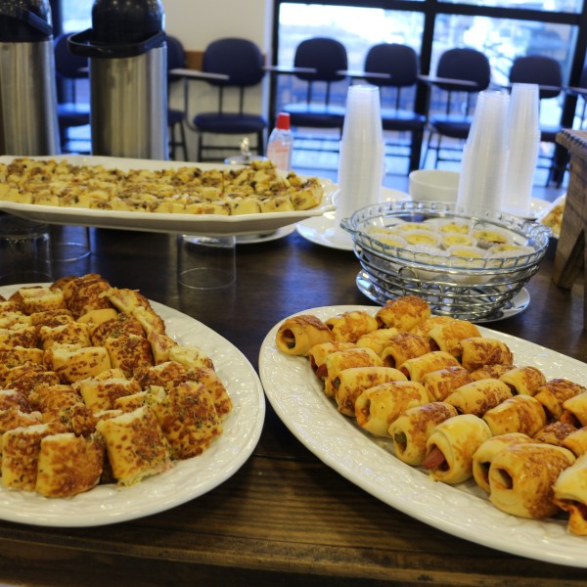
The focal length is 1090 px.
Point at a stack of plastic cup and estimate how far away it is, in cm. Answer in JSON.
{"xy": [359, 154], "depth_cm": 168.6}
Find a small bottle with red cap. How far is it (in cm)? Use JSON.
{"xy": [281, 143], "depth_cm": 202.5}
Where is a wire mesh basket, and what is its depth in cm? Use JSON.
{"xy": [441, 266], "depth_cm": 142.0}
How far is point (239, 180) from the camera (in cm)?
166.2
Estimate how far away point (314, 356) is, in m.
1.30
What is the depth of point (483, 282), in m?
1.44
